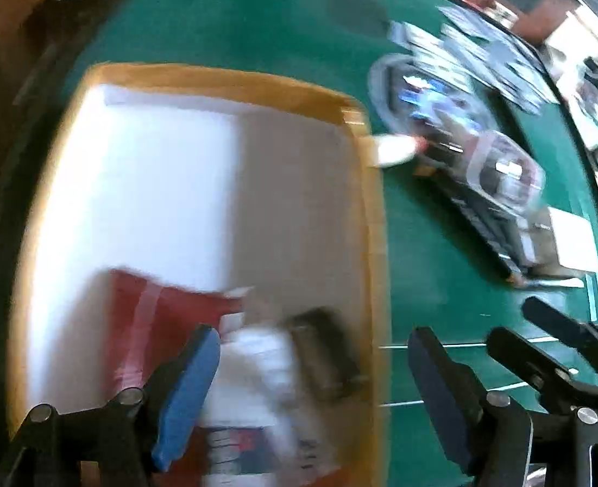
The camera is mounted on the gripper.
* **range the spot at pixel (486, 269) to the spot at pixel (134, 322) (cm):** 30.4
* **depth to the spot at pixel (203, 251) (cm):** 22.2
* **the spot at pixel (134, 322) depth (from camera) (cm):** 17.8
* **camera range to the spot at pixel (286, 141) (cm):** 26.7
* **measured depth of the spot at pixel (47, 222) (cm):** 18.1
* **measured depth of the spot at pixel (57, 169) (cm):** 18.2
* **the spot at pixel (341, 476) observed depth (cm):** 17.6
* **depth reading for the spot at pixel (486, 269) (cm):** 29.1
